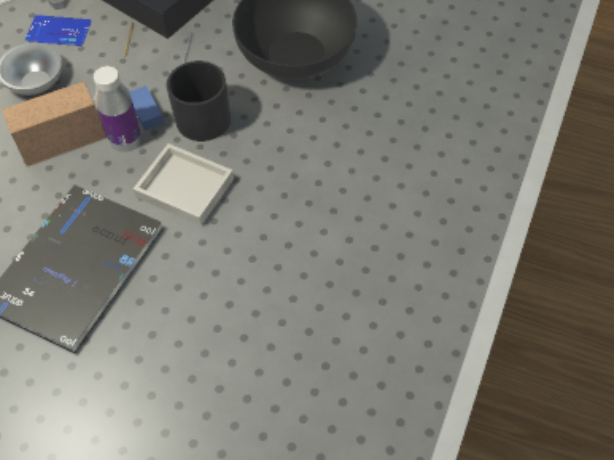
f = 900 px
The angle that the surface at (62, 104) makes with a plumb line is 89°.
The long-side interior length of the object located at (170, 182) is 3.4 inches.
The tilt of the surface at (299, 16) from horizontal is 37°.
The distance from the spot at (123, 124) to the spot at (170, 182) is 3.7 inches.
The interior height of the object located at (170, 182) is 0.5 inches.
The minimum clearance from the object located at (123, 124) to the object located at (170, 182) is 1.7 inches.
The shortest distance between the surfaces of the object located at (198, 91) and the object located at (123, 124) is 1.8 inches.
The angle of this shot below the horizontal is 57°.
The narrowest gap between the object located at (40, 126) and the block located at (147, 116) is 2.0 inches.
